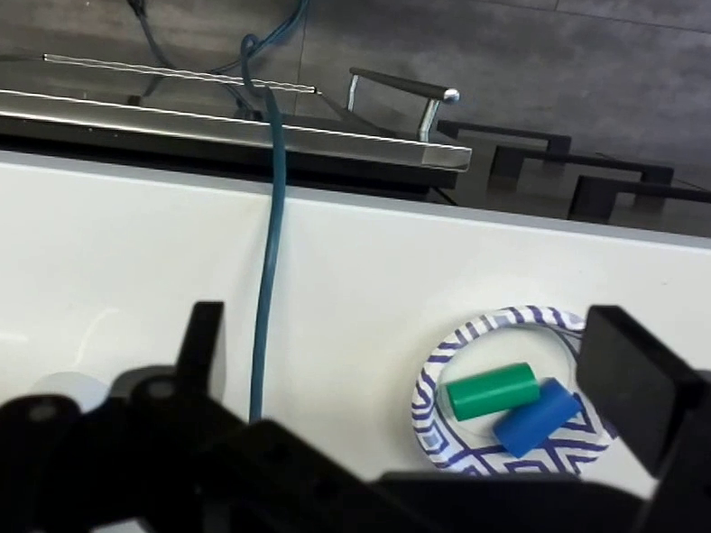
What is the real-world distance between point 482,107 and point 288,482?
4.154 feet

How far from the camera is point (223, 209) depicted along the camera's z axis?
0.443 m

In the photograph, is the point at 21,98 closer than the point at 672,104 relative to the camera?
Yes

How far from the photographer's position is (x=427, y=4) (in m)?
1.210

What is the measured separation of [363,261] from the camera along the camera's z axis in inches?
18.45

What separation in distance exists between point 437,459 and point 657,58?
3.473ft

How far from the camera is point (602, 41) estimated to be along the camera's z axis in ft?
4.118

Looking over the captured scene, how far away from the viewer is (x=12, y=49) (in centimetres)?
117.4

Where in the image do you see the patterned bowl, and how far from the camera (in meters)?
[501,352], 0.500 meters

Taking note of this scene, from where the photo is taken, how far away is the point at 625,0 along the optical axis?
4.048ft

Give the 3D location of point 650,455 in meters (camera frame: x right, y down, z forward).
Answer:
(0.057, 0.037, 0.139)

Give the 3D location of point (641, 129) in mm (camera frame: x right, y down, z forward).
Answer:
(533, -259, 1320)

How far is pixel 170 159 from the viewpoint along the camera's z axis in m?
0.481

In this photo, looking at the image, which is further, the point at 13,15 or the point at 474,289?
the point at 13,15

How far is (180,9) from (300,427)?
0.944 meters

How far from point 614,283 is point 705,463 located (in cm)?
42.3

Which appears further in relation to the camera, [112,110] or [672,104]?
[672,104]

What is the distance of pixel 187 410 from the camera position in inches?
4.25
